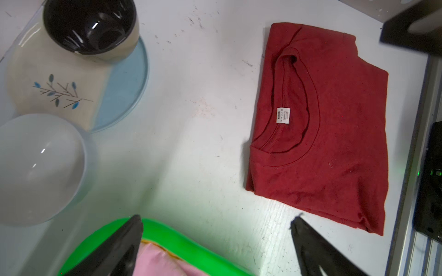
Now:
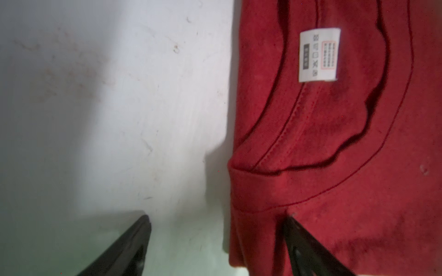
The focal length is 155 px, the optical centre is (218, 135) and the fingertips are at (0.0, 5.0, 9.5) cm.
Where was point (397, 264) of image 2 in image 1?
[319, 204]
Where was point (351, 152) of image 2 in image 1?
[295, 150]
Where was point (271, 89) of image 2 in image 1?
[266, 124]
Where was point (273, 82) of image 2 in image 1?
[267, 121]
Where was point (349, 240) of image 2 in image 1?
[298, 191]
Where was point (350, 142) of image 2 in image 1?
[295, 146]
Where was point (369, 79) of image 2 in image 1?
[302, 125]
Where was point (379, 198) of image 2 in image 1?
[312, 175]
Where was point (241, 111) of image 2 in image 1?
[255, 130]
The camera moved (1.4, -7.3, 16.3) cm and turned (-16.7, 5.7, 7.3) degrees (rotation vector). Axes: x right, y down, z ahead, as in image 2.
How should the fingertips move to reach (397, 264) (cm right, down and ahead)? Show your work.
Match in image 1: (319, 204)
Lens distortion: small
With the camera's turn undone = (319, 204) rotated by (16.7, -5.7, -7.3) degrees = (297, 142)
Disparity in y = 142 - 264 = -122 px
Pixels from centre = 142 - 135 = 7 px
Depth = (focal length * move down - pixels from centre * move ahead) / disparity = (155 * (-7.3) - 7 * 16.3) / (-122) = (-1131.5 - 114.1) / (-122) = -1245.6 / (-122) = 10.2 cm
Right of the camera: about 11.8 cm
Down from the camera: about 8.0 cm
Offset = (right, down, depth) - fingertips = (11.8, 8.0, 10.2) - (0.0, 5.0, 9.5) = (11.8, 3.0, 0.7) cm
Between the fingers? no
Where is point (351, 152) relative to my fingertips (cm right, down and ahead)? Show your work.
Match in image 1: (295, 150)
Lens distortion: small
With the camera's turn undone = (295, 150) rotated by (16.7, -5.7, -7.3) degrees = (276, 96)
Disparity in x = 276 - 351 = -75 px
Pixels from centre = 276 - 218 = 58 px
Depth = (focal length * move right - pixels from centre * move ahead) / disparity = (155 * 1.4 - 58 * 16.3) / (-75) = (217 - 945.4) / (-75) = -728.4 / (-75) = 9.7 cm
Right of the camera = (x - centre x) * depth / focal length = (351 - 218) * 9.7 / 155 = 8.3 cm
Down from the camera = (y - centre y) * depth / focal length = (152 - 135) * 9.7 / 155 = 1.1 cm
Offset = (right, down, depth) - fingertips = (8.3, 1.1, 9.7) - (0.0, 5.0, 9.5) = (8.3, -3.9, 0.2) cm
Between the fingers? no
